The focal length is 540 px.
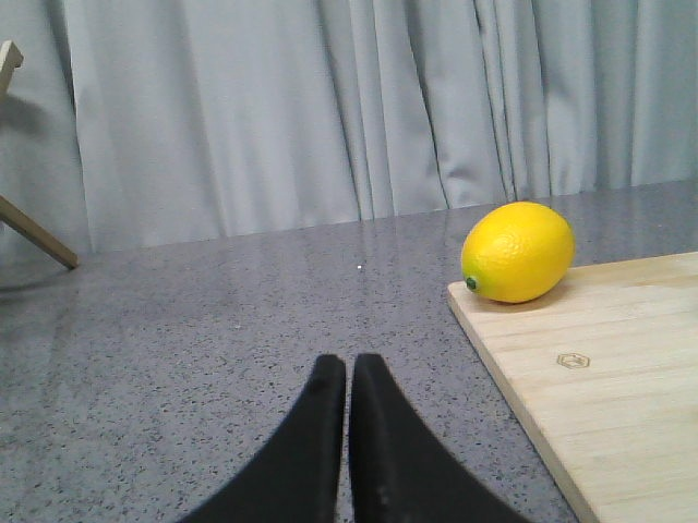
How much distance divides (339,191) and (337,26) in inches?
8.29

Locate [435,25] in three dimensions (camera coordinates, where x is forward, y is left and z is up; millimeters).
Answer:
(691, -110, 273)

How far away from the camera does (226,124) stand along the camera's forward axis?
2.329 ft

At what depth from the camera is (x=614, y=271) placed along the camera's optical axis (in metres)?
0.418

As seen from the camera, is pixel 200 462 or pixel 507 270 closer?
pixel 200 462

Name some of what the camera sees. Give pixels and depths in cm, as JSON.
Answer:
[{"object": "lemon", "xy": [518, 251], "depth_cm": 35.2}]

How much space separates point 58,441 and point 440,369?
0.231 m

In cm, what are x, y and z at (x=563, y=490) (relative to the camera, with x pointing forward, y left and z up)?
(22.8, -9.0, -10.6)

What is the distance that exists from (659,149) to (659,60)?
117 millimetres

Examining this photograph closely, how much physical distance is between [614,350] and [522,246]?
82 mm

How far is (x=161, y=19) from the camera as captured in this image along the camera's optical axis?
661 mm

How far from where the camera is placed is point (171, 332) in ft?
1.475

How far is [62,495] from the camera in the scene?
10.68 inches

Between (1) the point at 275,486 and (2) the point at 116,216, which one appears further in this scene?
(2) the point at 116,216

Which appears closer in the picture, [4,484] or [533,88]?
[4,484]

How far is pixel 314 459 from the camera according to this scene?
7.4cm

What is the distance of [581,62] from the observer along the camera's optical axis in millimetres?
696

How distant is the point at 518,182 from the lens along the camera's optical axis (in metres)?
0.736
